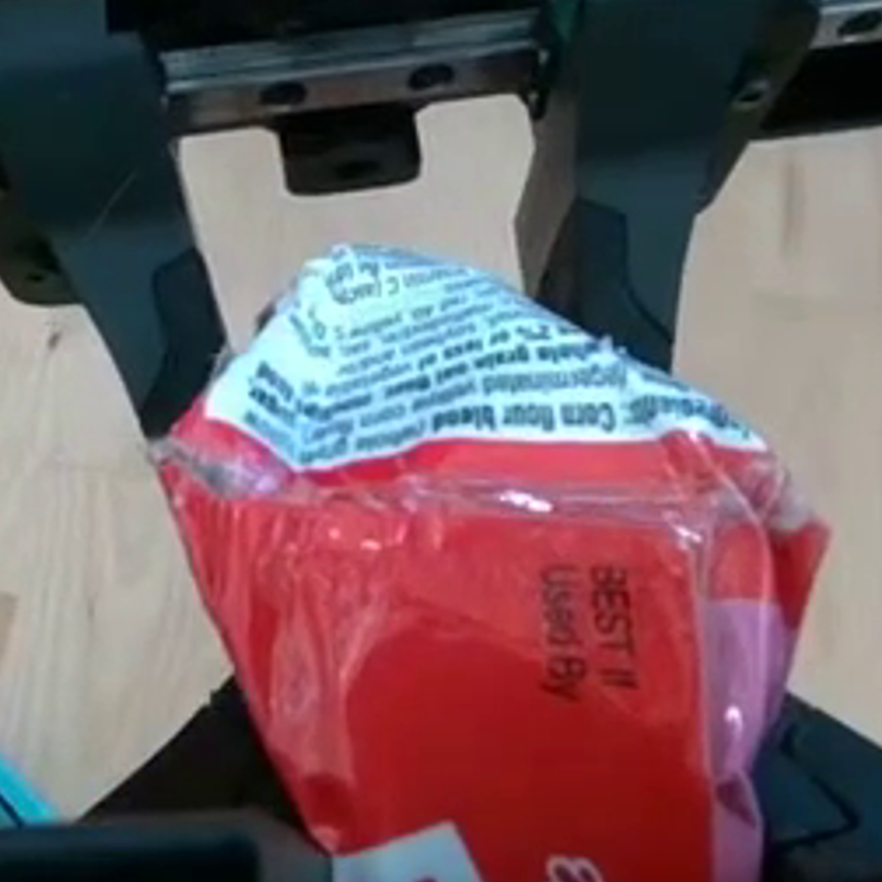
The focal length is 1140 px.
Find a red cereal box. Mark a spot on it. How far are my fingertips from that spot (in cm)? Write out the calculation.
Where the fingertips would meet: at (475, 606), depth ~ 11.0 cm
Red cereal box: at (505, 537), depth ~ 6.5 cm
Forward = object depth - fingertip depth = 6.5 - 11.0 = -4.5 cm
Right of the fingertips ~ -0.2 cm
Down from the fingertips ~ -1.2 cm
Total distance = sqrt(forward**2 + right**2 + down**2) = sqrt((-4.5)**2 + (-0.2)**2 + (-1.2)**2) = 4.7 cm
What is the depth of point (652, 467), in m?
0.071
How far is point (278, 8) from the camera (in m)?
0.144
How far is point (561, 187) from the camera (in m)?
0.140
